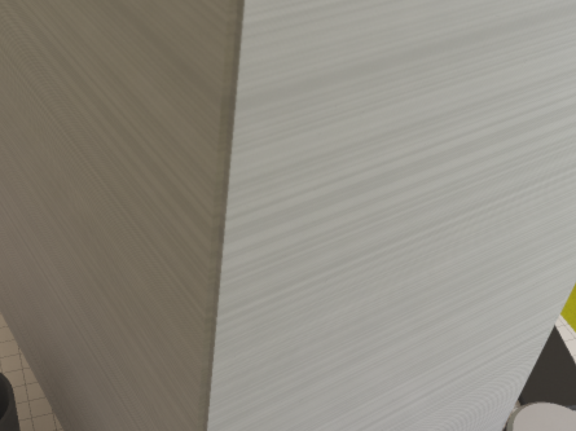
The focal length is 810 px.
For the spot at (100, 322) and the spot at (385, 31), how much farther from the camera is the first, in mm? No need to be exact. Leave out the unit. 189
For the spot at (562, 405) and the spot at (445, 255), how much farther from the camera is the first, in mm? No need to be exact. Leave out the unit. 342
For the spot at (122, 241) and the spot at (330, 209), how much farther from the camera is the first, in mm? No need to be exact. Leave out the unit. 61
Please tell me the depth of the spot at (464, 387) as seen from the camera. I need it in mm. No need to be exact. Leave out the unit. 560
